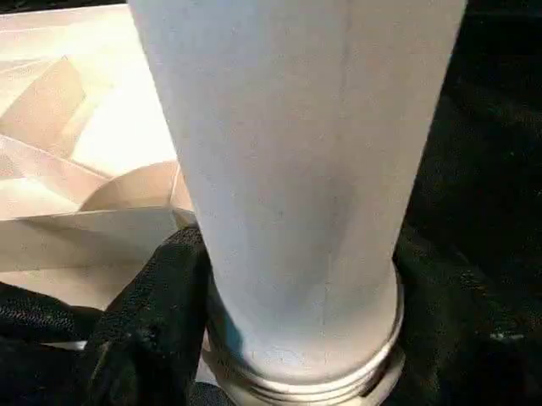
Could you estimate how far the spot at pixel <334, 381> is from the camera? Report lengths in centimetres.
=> About 7.9 centimetres
